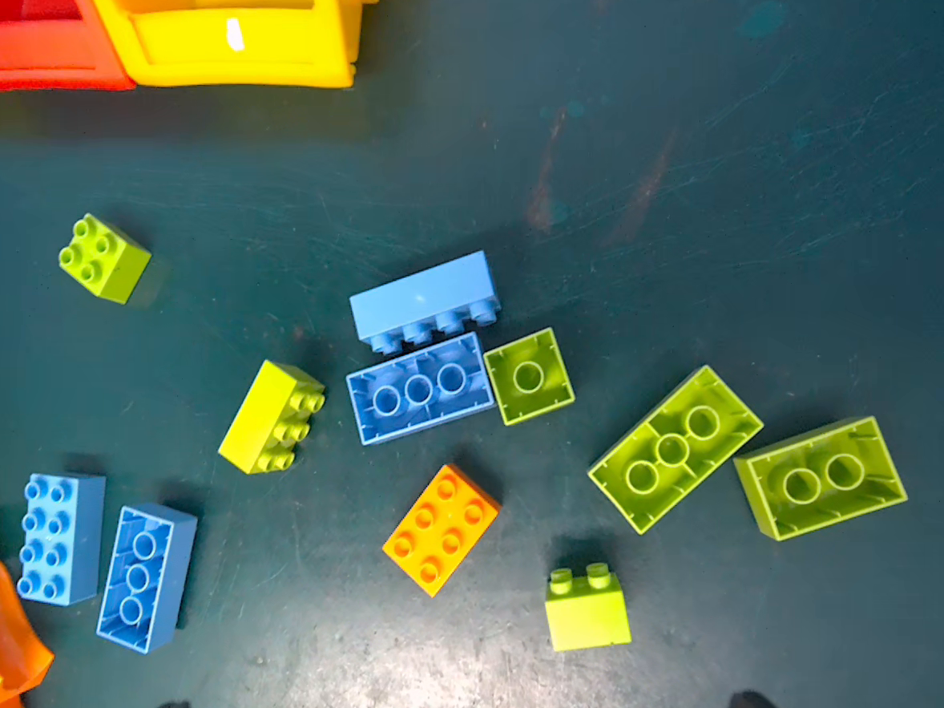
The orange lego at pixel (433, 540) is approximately 3.1 cm in width.
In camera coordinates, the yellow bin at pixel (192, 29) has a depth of 25.6 cm.
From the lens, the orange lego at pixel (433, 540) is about 24.8 cm away.
